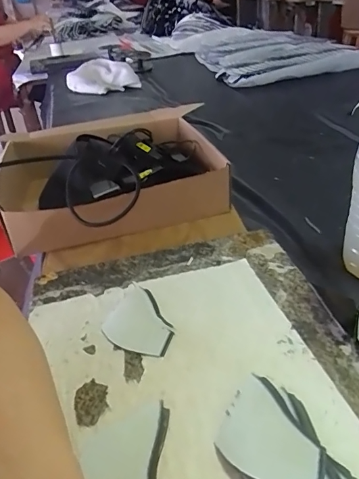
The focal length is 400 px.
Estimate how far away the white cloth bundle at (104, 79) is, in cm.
140.4
